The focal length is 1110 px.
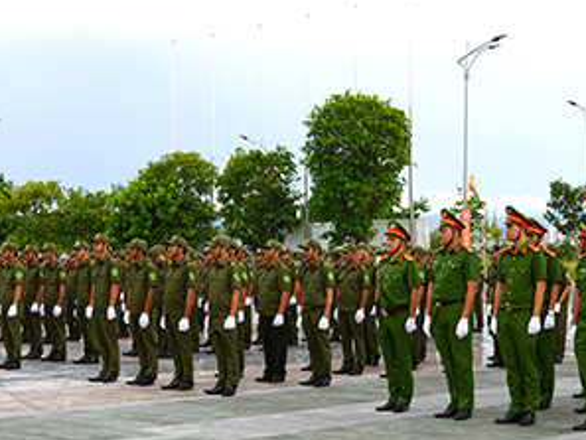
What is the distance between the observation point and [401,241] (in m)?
12.5

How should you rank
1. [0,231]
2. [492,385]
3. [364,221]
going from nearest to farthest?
[492,385], [364,221], [0,231]

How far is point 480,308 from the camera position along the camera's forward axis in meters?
26.0

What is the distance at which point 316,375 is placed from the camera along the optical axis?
49.7 feet

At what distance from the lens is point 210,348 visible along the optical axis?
70.0 ft

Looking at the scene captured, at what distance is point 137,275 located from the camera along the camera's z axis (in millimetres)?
15789

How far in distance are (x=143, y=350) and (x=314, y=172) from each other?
41497 mm

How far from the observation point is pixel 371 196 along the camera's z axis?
5583 cm

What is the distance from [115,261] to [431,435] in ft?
24.1

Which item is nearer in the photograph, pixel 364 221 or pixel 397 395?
pixel 397 395

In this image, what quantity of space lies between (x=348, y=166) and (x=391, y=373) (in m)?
44.3

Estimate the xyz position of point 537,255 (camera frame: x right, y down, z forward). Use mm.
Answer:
(2468, 360, 11027)

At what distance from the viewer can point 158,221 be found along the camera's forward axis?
187ft

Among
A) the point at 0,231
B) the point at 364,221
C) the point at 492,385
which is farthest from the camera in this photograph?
the point at 0,231

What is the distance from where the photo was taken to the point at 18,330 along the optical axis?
1875 centimetres

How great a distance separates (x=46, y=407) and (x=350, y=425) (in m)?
3.96

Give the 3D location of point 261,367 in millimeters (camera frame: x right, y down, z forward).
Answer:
(-480, 2355, 17910)

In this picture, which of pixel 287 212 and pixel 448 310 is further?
pixel 287 212

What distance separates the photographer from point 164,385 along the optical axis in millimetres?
15319

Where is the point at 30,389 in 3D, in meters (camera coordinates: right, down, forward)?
(-3.39, 2.23, 15.24)

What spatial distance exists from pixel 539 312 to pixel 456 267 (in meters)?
1.05

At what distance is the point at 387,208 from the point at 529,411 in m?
46.2

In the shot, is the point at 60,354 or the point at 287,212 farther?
the point at 287,212
